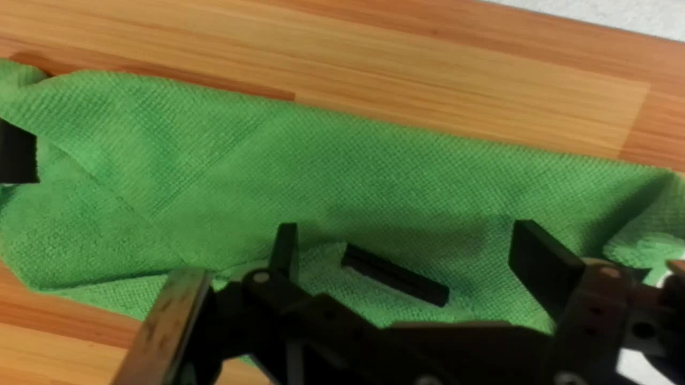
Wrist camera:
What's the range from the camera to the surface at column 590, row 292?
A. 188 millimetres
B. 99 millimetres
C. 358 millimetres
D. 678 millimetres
B. 99 millimetres
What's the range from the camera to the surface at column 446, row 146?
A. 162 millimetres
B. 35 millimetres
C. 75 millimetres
A. 162 millimetres
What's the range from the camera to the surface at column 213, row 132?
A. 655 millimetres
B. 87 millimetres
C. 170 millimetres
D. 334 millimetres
C. 170 millimetres
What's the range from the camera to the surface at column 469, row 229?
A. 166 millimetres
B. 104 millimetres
A. 166 millimetres
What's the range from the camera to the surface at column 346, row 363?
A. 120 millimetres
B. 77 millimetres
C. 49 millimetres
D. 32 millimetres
B. 77 millimetres
